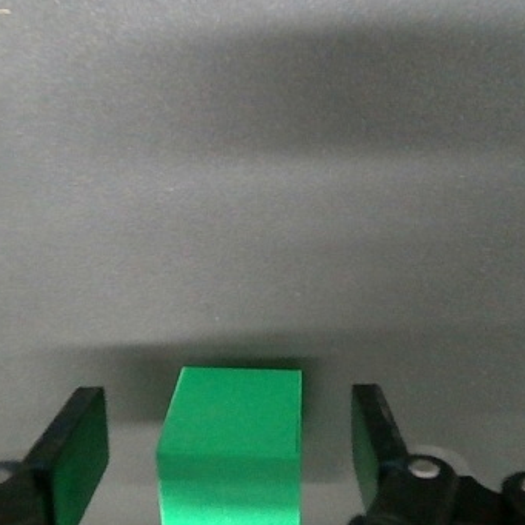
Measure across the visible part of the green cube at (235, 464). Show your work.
True size ≈ 3.3 cm
Endpoints: (157, 463), (299, 465)
Apparent size = √((299 − 157)² + (465 − 463)²) = 142 px
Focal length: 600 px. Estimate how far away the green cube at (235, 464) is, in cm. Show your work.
Depth = focal length × true size ÷ apparent size = 600 × 3.3 ÷ 142 = 13.9 cm
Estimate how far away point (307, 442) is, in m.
0.17
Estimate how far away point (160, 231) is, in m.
0.15
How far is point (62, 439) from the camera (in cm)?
12.7
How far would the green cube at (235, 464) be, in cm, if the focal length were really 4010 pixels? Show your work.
Depth = focal length × true size ÷ apparent size = 4010 × 3.3 ÷ 142 = 93.2 cm
